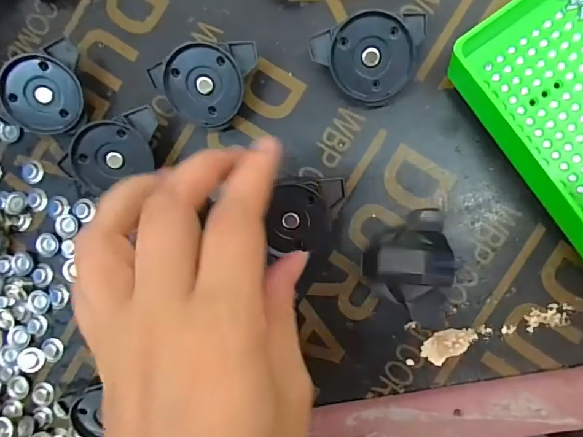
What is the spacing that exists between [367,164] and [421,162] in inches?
1.18

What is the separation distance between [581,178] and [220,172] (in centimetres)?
17.4

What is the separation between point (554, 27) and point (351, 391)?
219 mm

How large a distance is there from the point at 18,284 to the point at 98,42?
0.155 metres

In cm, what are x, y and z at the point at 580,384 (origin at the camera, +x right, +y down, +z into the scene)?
(14.7, 8.4, 19.9)

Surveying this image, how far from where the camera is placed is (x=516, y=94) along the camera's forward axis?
0.658 ft

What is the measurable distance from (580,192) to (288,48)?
0.566 feet

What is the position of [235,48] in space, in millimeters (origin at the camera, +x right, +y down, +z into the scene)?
(-29, -92, 225)

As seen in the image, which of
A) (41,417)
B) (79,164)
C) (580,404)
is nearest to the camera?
(580,404)

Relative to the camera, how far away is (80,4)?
10.43 inches

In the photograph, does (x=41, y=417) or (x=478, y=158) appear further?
(x=41, y=417)

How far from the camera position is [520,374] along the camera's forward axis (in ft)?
0.694

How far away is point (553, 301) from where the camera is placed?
0.682 ft

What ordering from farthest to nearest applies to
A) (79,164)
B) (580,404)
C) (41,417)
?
(41,417) → (79,164) → (580,404)

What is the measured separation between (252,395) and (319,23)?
19.7 centimetres

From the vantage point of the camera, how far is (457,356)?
0.219m

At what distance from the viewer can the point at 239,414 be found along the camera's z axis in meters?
0.126

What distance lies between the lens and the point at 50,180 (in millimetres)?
268

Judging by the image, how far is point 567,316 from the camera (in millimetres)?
207

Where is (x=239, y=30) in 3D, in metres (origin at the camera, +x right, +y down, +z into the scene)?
(-0.029, -0.108, 0.241)

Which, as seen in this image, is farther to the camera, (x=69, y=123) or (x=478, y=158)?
(x=69, y=123)

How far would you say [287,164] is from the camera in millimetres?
240

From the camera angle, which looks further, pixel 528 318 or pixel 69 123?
pixel 69 123
